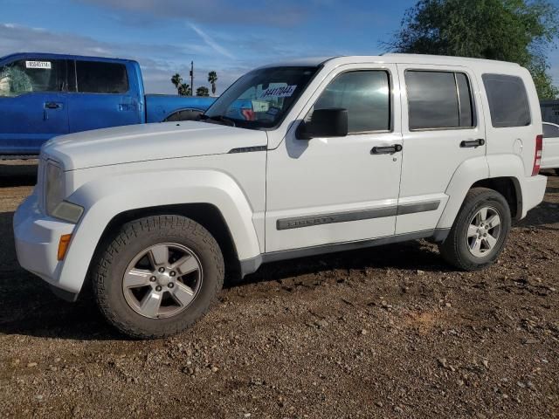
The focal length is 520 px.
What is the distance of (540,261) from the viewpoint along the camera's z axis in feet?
17.5

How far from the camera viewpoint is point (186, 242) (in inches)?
133

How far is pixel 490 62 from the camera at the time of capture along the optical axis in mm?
4922

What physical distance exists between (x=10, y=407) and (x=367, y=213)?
2.72m

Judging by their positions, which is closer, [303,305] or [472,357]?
[472,357]

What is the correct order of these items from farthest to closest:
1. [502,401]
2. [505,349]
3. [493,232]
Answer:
1. [493,232]
2. [505,349]
3. [502,401]

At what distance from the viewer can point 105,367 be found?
121 inches

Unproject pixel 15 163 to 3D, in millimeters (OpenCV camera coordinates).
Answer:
(-6321, -1097, 12328)

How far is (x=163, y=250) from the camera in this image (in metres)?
3.34

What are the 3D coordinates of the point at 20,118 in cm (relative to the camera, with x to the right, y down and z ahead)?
(-432, -152, 860)

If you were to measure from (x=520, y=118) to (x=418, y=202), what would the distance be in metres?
1.54

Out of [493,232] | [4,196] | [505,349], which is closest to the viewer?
[505,349]

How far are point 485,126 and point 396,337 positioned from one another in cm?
223

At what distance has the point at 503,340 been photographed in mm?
3570

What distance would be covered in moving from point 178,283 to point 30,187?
6.69 meters

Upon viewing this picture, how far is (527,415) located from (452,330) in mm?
996

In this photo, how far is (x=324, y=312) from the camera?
395 cm

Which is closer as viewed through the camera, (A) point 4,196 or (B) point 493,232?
(B) point 493,232

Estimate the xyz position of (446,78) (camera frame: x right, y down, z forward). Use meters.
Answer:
(1.47, -1.16, 4.54)

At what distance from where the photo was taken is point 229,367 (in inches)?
123

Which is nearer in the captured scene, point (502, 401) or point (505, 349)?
point (502, 401)

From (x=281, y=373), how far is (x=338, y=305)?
1120 millimetres

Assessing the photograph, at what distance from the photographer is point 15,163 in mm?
12328
